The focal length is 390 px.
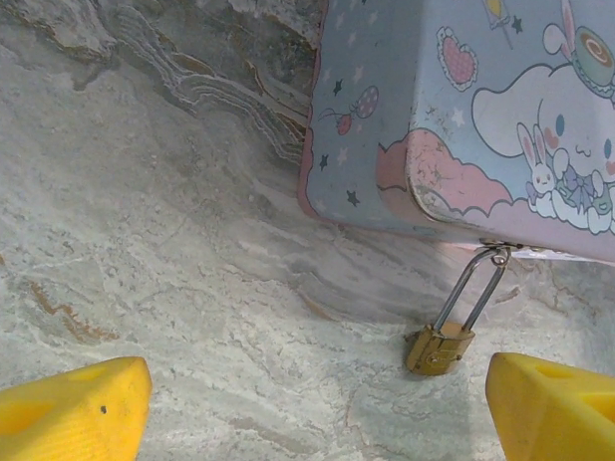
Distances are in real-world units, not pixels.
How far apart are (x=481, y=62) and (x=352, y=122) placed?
0.150 ft

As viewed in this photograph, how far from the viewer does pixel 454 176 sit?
11.7 centimetres

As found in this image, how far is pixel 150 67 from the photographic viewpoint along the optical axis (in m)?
0.147

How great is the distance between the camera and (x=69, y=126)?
13.5 cm

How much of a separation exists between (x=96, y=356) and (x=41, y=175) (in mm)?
65

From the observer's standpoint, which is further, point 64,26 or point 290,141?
point 290,141

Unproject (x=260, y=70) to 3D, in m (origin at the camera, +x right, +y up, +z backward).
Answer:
(-0.020, 0.069, -0.168)

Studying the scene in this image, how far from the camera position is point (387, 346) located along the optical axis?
199mm

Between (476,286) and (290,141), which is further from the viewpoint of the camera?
(476,286)

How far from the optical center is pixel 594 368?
290mm

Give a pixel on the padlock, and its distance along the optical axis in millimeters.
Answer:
(439, 347), 190 millimeters

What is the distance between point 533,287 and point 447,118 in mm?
191

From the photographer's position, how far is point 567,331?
0.901ft

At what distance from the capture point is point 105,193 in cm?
14.0

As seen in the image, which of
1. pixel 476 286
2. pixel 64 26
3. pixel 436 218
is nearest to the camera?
pixel 436 218

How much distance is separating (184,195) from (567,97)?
5.97 inches

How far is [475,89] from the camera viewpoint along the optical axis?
0.402 feet

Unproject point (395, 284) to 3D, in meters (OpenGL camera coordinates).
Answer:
(0.045, -0.028, -0.201)

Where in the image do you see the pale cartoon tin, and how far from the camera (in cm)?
(465, 111), 12.0 cm
